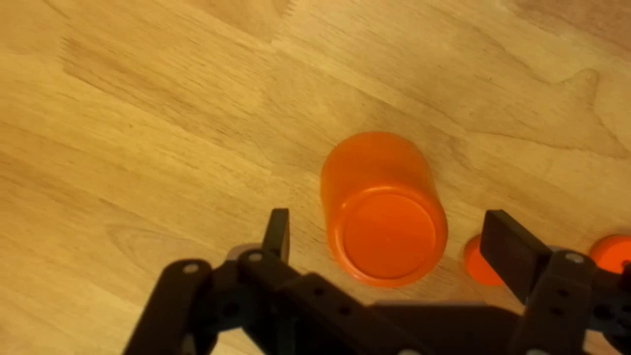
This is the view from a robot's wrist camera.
distance from camera to point (202, 248): 11 inches.
pixel of the orange cup: (387, 236)
point (421, 59) depth: 9 inches.
